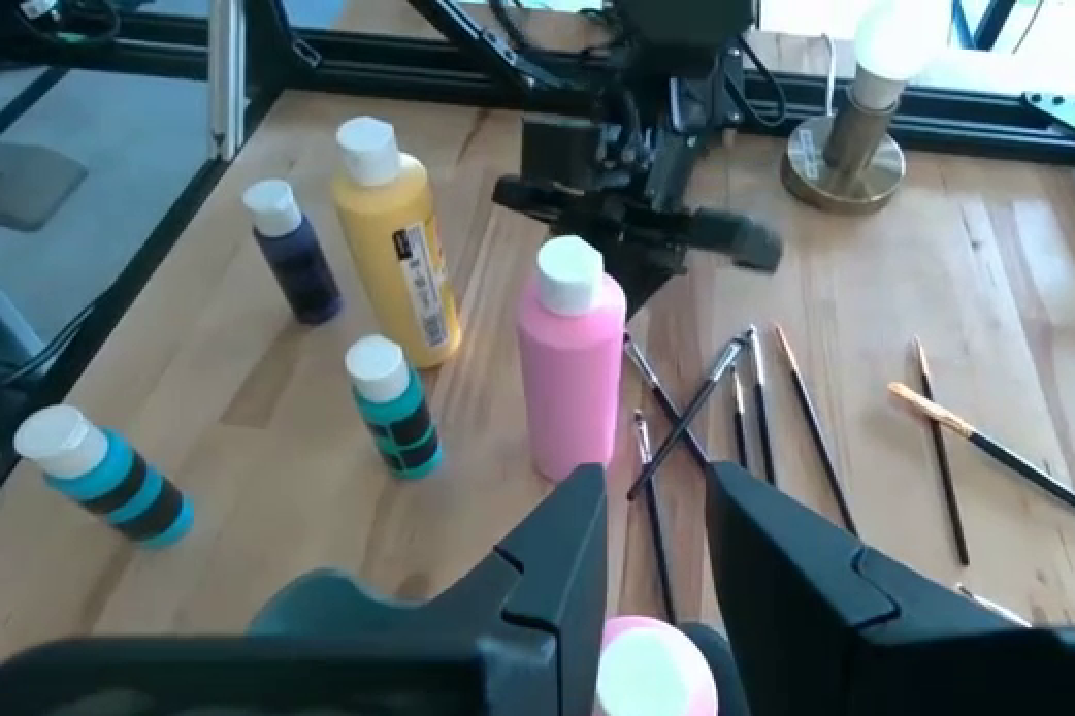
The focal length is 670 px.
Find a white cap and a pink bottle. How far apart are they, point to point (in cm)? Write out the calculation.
White cap: at (60, 440), depth ≈ 29.0 cm
Pink bottle: at (574, 302), depth ≈ 27.9 cm
Difference in the image plane ≈ 23.3 cm
Depth difference = 29.0 − 27.9 = 1.1 cm
Distance = √(difference in the image plane² + depth difference²) = √(23.3² + 1.1²) = 23.3 cm
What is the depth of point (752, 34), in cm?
68.2
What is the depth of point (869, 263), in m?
0.508
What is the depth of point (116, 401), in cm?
41.7
